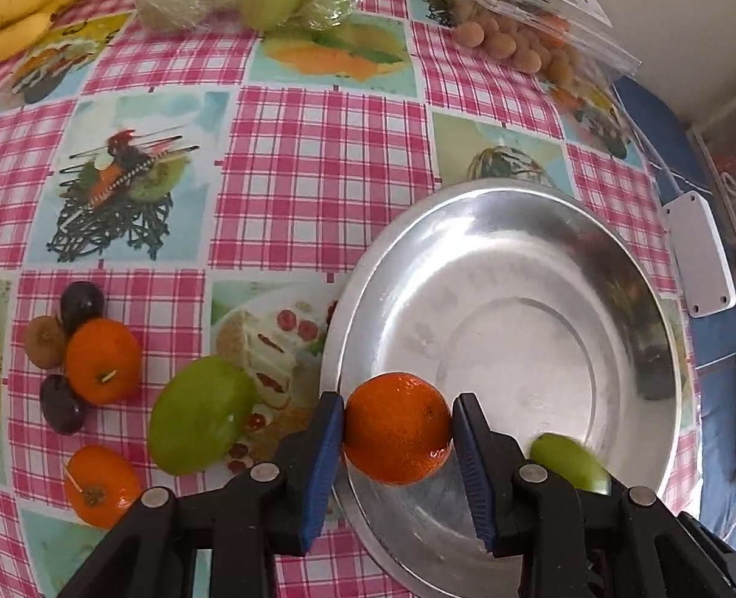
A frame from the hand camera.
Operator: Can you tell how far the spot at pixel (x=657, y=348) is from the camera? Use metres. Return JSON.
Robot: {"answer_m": 0.198}
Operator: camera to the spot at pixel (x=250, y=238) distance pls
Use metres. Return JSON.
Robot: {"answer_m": 0.182}
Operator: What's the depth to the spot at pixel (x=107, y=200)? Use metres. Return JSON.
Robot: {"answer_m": 0.167}
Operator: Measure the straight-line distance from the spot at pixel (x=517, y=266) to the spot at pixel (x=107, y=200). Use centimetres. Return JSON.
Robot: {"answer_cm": 24.3}
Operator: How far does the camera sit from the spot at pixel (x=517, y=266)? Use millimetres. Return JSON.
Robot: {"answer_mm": 211}
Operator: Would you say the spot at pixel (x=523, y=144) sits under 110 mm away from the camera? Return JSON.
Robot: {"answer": false}
